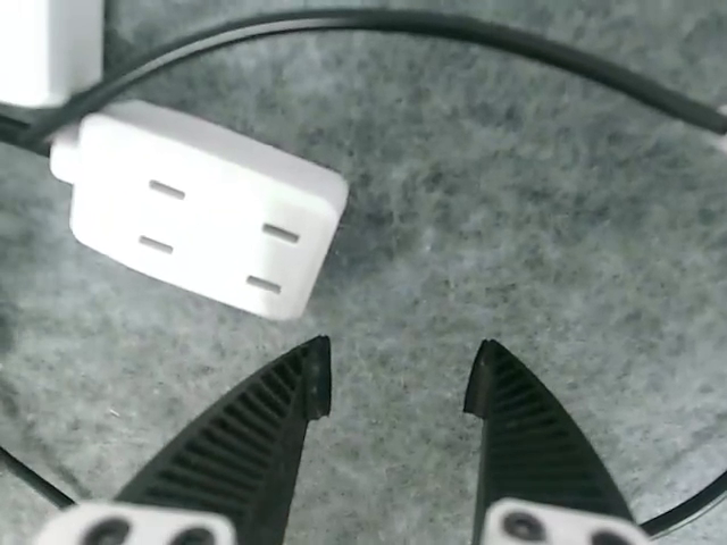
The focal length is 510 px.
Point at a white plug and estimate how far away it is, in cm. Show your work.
Position in the image: (200, 207)
Opposite edges: (52, 149), (325, 256)
Apparent size = √((325 − 52)² + (256 − 149)²) = 293 px
Real size ≈ 5.7 cm
Depth = focal length × real size / apparent size = 510 × 5.7 / 293 = 9.9 cm
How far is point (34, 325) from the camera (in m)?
0.14
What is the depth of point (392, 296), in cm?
12.7
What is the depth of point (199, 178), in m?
0.09
